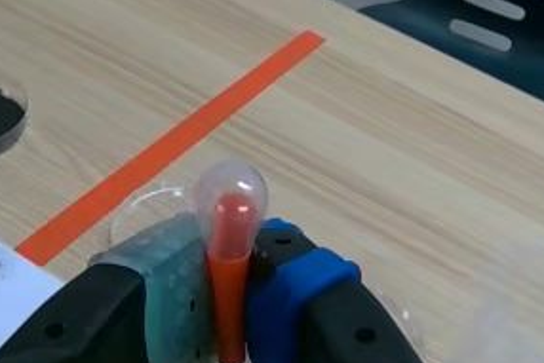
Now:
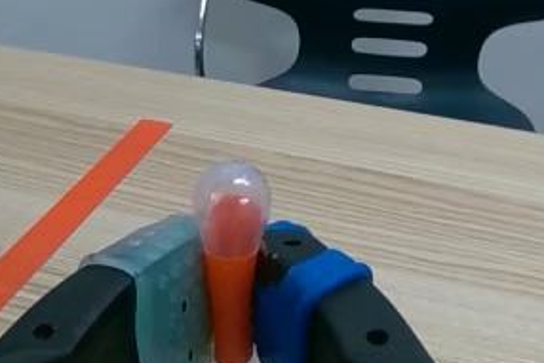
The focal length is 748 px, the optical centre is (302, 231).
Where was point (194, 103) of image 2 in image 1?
[342, 27]
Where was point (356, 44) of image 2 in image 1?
out of view
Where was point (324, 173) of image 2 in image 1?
[418, 102]
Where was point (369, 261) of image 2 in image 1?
[433, 165]
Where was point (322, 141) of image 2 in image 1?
[423, 79]
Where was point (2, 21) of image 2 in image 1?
out of view
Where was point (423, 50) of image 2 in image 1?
[521, 14]
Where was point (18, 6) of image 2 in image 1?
out of view
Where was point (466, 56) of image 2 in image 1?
out of view
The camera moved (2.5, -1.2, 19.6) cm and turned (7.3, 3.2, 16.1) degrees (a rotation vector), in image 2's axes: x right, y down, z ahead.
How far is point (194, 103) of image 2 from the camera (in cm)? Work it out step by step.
Same point in image 1: (342, 27)
Lens distortion: small
With the camera's turn undone = (342, 27) rotated by (-7.3, -3.2, -16.1) degrees = (257, 128)
Parallax in x = 257 - 194 = 63 px
Pixels from centre = 257 - 302 = -45 px
Depth = (focal length * move right - pixels from centre * move ahead) / parallax = (748 * 2.5 - (-45) * 19.6) / 63 = (1870 - (-882)) / 63 = 2752 / 63 = 43.7 cm
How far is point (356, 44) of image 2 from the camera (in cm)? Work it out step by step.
Same point in image 1: out of view, so can't triangulate
Depth ≈ 106.2 cm
